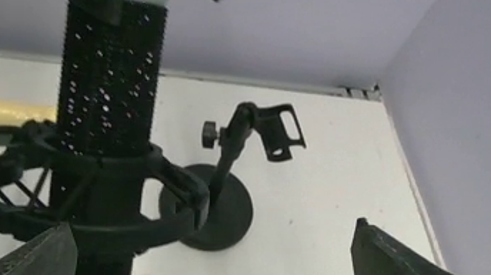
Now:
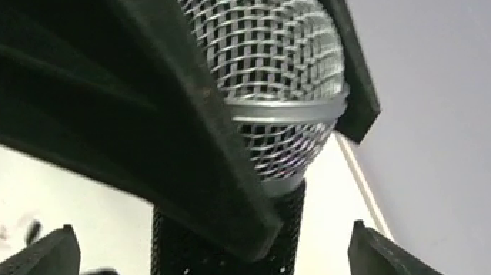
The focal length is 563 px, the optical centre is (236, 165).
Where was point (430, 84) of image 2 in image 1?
out of view
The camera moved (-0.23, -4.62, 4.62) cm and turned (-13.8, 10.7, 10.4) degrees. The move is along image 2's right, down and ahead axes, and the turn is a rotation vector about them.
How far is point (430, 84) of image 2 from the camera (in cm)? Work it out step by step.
Same point in image 1: out of view, so can't triangulate
Depth ≈ 61.1 cm
